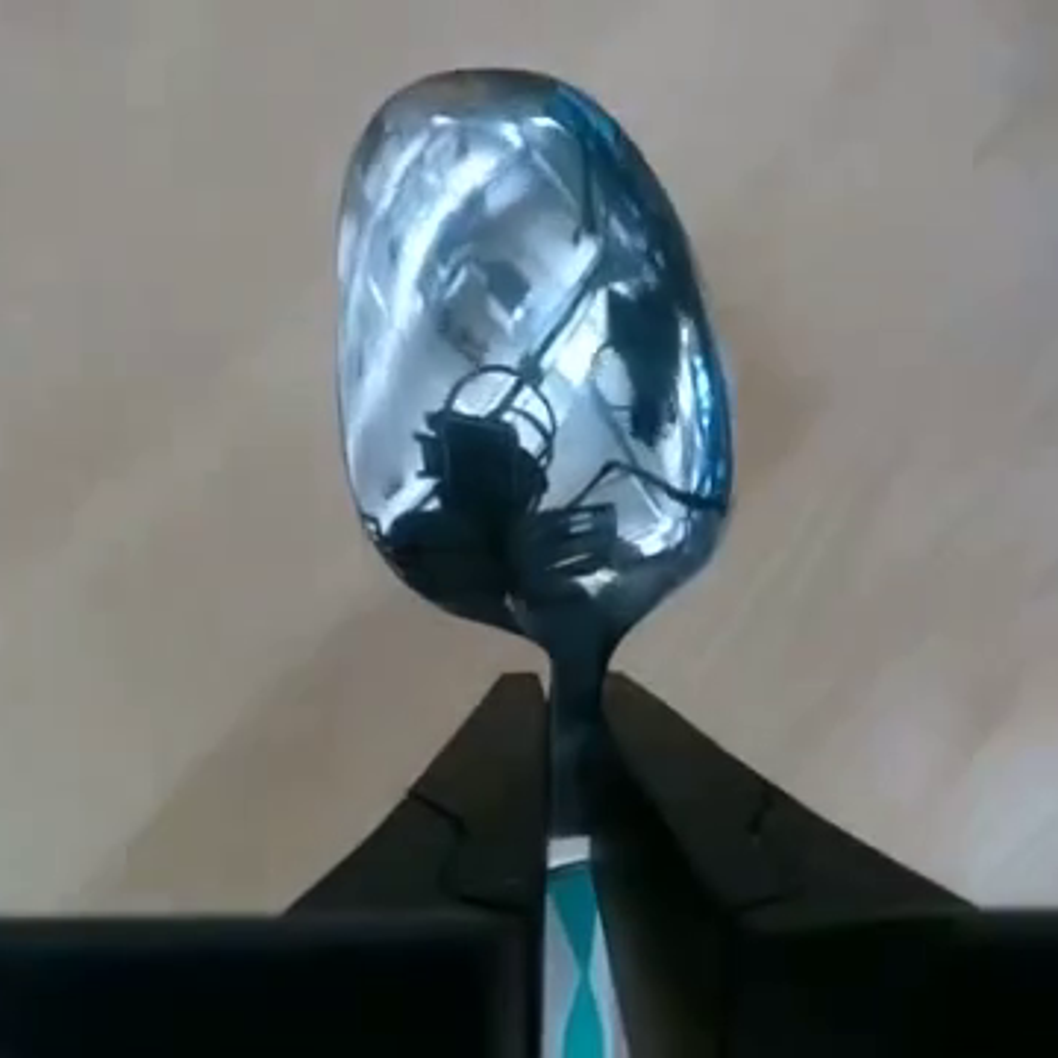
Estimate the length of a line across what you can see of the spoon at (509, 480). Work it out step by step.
Physical span ≈ 3.7 cm
Opposite edges: (361, 518), (726, 427)
Apparent span = sqrt((726 - 361)^2 + (518 - 427)^2) = 376 px
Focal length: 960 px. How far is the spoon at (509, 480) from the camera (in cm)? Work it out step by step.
Depth = focal length * physical span / apparent span = 960 * 3.7 / 376 = 9.4 cm
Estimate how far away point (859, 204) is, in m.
0.214
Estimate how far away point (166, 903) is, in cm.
16.7
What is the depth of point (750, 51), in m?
0.204
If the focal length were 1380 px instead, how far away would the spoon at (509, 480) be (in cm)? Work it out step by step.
Depth = focal length * physical span / apparent span = 1380 * 3.7 / 376 = 13.6 cm
